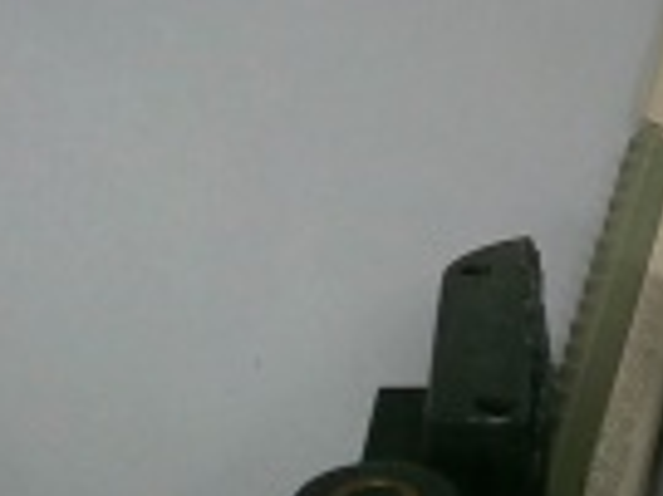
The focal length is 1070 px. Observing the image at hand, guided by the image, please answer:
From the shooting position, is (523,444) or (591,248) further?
(591,248)

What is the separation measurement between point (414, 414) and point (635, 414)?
1.9cm

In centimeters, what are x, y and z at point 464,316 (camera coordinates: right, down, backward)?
(1.1, 0.6, -8.5)

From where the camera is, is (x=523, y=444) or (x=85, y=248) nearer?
(x=523, y=444)

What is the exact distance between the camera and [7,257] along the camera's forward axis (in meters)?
0.14

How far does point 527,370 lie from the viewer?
78 mm

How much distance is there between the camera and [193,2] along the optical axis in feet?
0.47

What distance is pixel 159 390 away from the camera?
0.12 meters

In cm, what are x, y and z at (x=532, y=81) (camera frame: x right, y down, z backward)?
(2.4, -2.0, -12.6)

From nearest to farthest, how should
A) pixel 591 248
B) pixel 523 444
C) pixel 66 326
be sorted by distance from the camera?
pixel 523 444 → pixel 591 248 → pixel 66 326

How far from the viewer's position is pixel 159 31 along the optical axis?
143 millimetres

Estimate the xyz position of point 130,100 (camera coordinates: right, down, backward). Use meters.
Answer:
(-0.024, -0.018, -0.140)

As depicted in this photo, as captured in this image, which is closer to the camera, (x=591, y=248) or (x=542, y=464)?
(x=542, y=464)

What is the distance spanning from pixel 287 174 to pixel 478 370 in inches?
2.23

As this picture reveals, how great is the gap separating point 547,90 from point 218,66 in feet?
0.14

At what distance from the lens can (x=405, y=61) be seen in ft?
0.43

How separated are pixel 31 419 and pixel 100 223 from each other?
24 millimetres

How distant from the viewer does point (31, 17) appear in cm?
15.0

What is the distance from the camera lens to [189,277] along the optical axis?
0.13 m

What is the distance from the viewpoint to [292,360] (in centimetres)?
12.0

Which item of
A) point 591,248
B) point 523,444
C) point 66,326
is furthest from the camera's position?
point 66,326

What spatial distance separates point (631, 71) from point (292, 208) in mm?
43

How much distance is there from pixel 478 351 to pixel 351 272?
43mm
